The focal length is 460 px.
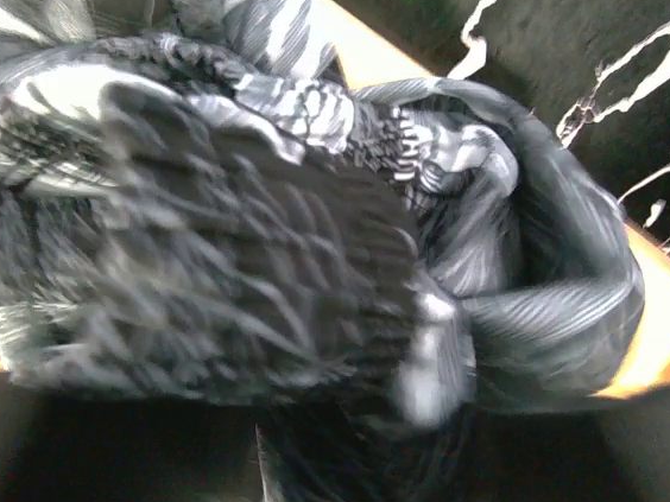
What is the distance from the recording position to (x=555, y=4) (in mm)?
146

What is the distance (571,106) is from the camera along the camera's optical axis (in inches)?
6.48

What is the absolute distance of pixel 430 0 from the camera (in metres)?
0.145

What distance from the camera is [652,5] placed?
147 mm

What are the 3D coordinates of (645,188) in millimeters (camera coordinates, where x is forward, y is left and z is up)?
(184, -127, 26)

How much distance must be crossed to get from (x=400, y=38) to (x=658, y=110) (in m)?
0.101

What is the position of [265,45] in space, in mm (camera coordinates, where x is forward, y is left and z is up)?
(92, 14, 41)

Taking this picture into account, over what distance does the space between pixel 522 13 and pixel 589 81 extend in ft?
0.119

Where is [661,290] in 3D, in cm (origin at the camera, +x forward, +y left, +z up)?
(15.3, -11.1, -1.3)

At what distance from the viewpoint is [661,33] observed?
0.152 m

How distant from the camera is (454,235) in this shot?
0.096m

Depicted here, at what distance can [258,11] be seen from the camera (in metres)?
0.092

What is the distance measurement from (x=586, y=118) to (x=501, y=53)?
0.042 meters

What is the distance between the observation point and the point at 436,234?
0.315 feet

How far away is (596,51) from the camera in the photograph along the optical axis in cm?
15.5
